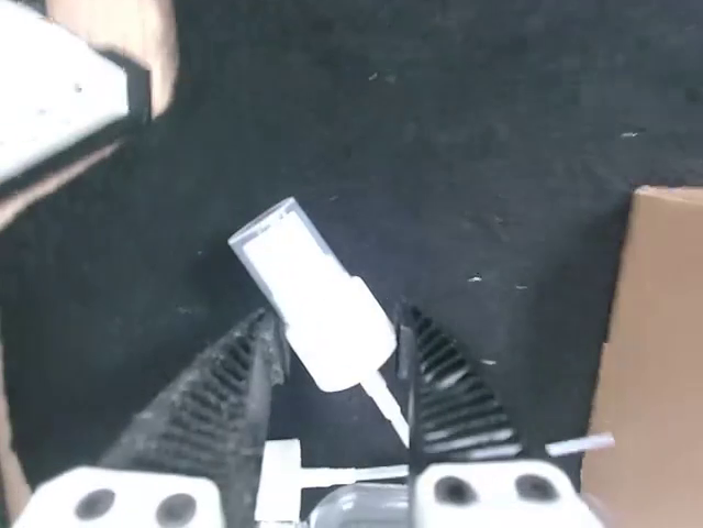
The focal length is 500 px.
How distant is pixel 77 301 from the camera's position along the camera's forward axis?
137 mm

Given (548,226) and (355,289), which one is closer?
(355,289)

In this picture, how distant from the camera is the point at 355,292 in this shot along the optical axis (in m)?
0.123

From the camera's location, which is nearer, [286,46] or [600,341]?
[286,46]

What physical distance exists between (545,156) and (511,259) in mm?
31

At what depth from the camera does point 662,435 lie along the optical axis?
0.449ft

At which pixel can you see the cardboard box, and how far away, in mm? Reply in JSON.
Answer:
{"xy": [659, 330], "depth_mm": 139}

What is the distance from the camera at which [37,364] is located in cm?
14.0

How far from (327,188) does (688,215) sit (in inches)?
3.70

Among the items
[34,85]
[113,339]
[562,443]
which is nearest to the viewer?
[34,85]

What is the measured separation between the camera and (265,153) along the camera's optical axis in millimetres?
132

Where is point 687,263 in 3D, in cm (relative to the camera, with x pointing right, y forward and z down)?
(8.8, 12.9, 0.2)

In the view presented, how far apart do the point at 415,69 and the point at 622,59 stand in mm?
58

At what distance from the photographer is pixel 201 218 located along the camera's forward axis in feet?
0.441

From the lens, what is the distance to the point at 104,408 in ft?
0.476

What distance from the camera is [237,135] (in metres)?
0.130

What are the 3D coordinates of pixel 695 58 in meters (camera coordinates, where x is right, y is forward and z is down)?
(0.098, 0.139, -0.056)

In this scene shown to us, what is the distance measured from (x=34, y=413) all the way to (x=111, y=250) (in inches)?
2.14
